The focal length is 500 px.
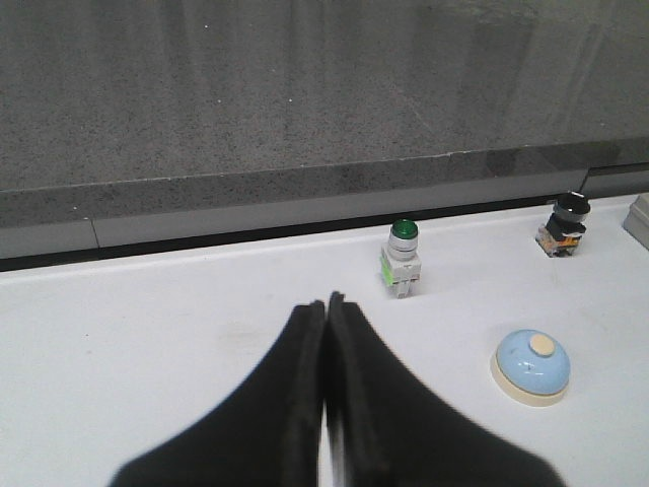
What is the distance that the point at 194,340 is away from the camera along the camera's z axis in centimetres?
44.5

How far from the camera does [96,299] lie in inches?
18.66

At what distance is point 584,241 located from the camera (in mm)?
585

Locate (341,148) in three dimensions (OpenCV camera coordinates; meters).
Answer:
(0.017, -0.078, 0.532)

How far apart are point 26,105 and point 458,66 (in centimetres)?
57.2

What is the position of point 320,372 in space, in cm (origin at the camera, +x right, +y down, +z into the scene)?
(-0.1, 3.0, 10.0)

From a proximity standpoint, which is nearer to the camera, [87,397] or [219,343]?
[87,397]

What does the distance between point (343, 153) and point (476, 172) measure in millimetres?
157

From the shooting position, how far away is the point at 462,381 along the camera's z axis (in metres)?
0.429

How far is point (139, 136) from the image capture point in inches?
20.76

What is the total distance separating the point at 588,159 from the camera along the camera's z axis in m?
0.597

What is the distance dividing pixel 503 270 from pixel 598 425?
178 millimetres

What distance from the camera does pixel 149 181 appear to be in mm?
466

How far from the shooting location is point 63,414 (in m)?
0.385

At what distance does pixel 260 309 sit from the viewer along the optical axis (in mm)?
477

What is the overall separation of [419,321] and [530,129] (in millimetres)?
281

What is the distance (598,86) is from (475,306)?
0.421 meters

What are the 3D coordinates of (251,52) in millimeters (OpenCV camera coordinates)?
(-109, -250, 741)

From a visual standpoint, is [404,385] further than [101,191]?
No

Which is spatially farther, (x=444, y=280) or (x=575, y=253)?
(x=575, y=253)

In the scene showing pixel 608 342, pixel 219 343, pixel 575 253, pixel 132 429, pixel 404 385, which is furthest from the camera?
pixel 575 253

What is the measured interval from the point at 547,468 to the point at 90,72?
705 mm

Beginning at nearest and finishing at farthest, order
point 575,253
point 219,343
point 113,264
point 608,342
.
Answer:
point 219,343 → point 608,342 → point 113,264 → point 575,253
